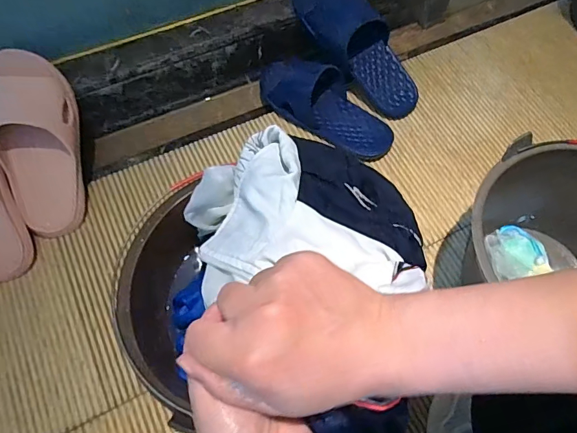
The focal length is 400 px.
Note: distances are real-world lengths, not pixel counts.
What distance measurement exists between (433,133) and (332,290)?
1.891ft

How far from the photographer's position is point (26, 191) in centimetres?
63.0

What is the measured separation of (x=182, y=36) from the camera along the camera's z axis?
2.296 ft

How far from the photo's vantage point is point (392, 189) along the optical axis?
0.440 m

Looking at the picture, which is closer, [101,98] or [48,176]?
[48,176]

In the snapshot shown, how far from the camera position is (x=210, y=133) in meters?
0.741

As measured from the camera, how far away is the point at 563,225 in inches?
22.11

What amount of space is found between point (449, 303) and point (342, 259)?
15.4cm

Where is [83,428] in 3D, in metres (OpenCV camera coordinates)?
(-0.251, 0.267, 0.526)

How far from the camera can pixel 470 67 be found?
0.762 m

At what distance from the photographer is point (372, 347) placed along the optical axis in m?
0.196

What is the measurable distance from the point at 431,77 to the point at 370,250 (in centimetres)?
53.1

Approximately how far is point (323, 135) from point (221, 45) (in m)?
0.224

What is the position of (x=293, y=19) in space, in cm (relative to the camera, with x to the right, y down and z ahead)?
(1.4, -33.3, 71.4)

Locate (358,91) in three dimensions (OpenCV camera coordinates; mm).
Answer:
(128, -220, 720)

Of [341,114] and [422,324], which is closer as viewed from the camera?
[422,324]

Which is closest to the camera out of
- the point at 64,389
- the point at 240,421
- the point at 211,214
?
the point at 240,421

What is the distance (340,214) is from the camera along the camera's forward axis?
0.376m

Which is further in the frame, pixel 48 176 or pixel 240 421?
pixel 48 176

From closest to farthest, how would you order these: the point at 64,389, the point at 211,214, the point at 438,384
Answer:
the point at 438,384 → the point at 211,214 → the point at 64,389

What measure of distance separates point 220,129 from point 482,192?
1.541ft

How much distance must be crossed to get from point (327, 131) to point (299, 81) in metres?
0.093

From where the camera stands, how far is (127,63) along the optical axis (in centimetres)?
68.9
